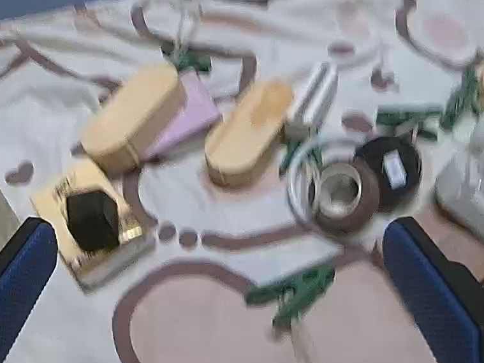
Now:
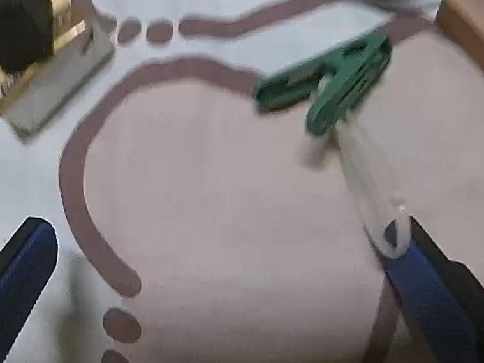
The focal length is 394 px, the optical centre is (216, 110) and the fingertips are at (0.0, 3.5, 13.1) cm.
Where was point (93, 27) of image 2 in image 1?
[144, 227]
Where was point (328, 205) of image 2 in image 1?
out of view
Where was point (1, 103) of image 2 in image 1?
[77, 270]
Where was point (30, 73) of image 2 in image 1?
[101, 255]
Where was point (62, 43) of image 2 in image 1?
[125, 238]
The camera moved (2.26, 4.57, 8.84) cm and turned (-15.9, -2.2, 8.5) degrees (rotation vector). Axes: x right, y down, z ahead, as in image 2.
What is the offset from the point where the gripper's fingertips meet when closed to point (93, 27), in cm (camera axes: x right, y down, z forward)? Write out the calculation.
Same point in image 1: (144, 227)
Lens distortion: too large to triangulate
Depth by eye: about 14.9 cm
Right of the camera: about -4.9 cm
Down from the camera: about -3.3 cm
Offset = (right, down, depth) - fingertips = (-4.9, -3.3, 14.9) - (0.0, 3.5, 13.1) = (-4.9, -6.8, 1.8) cm
If I closed now, would that point be between the fingertips? no
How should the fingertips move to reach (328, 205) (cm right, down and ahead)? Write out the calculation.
Same point in image 1: out of view, so can't triangulate
Depth by eye: about 11.6 cm
Right of the camera: about 3.5 cm
Down from the camera: about 2.9 cm
Offset = (right, down, depth) - fingertips = (3.5, 2.9, 11.6) - (0.0, 3.5, 13.1) = (3.5, -0.6, -1.5) cm
If I closed now, would that point be between the fingertips? maybe
